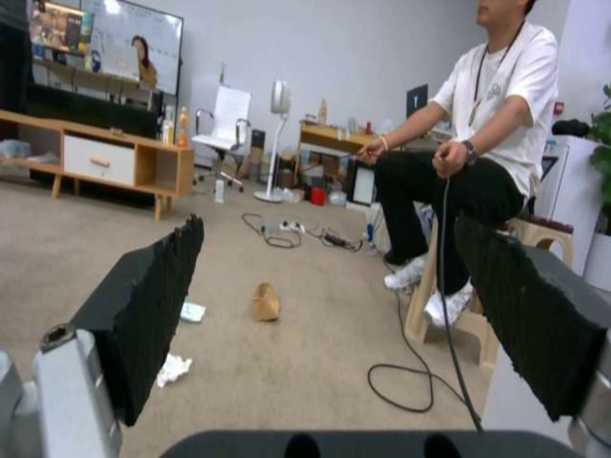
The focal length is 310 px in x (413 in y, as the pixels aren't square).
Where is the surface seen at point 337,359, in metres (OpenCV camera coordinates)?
(0.104, 0.351, 1.102)

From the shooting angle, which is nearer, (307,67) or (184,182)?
(184,182)

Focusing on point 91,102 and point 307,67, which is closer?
point 91,102

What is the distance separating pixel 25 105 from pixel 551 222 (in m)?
3.549

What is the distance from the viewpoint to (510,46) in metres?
1.194

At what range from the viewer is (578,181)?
287.3cm

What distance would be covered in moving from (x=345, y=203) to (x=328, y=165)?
0.797 m

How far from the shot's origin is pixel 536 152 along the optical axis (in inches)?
47.70

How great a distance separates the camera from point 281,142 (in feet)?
16.320

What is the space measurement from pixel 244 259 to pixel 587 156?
3.164 metres

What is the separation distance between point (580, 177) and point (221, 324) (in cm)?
337.7

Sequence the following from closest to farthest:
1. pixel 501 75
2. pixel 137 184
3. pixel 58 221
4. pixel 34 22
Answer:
pixel 501 75 → pixel 58 221 → pixel 137 184 → pixel 34 22

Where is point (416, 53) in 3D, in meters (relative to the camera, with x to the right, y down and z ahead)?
(1.706, -2.079, 4.889)

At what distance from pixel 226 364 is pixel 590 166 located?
350.1 centimetres

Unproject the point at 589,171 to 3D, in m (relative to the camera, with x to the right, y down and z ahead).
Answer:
(2.593, -0.393, 2.865)

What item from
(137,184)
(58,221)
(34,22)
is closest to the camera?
(58,221)

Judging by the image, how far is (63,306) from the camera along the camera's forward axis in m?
1.052

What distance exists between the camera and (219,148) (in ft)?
10.910

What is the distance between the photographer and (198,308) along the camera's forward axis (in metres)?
1.177

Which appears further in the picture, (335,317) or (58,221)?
(58,221)

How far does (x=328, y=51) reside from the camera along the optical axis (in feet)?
15.798

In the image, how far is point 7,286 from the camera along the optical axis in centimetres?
108.9

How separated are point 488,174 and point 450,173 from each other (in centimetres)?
27.8
